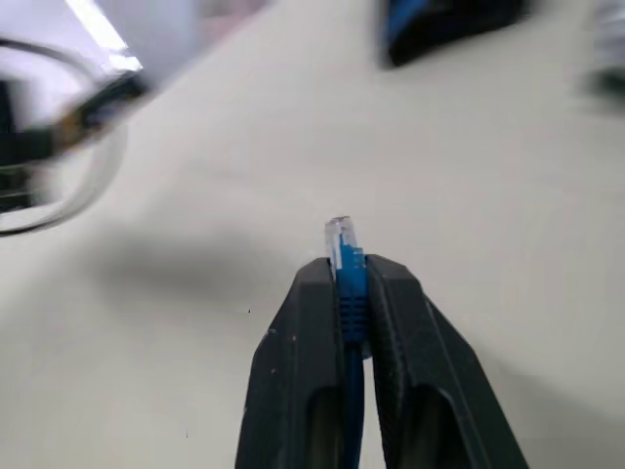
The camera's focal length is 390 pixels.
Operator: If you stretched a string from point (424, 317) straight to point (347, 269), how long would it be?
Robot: 2.2 centimetres.
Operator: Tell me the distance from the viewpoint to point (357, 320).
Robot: 8.1 centimetres.
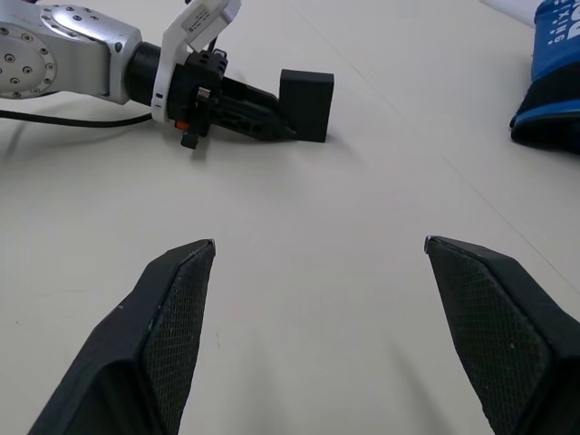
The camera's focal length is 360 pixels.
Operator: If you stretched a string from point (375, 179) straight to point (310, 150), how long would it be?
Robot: 6.0 centimetres.
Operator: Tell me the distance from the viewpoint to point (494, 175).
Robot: 30.7 centimetres.
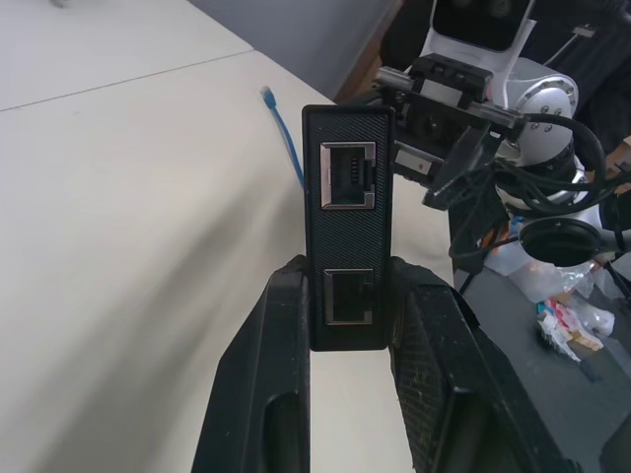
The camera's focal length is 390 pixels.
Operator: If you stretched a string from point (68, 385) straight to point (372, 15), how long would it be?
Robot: 91.3 centimetres.
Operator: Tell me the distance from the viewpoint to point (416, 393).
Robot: 7.0 centimetres.
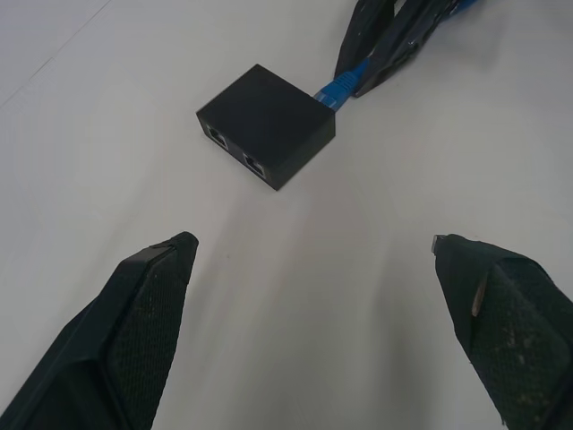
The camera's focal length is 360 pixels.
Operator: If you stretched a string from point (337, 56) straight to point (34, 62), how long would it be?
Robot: 21.5 centimetres.
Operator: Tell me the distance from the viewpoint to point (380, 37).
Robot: 18.5 centimetres.
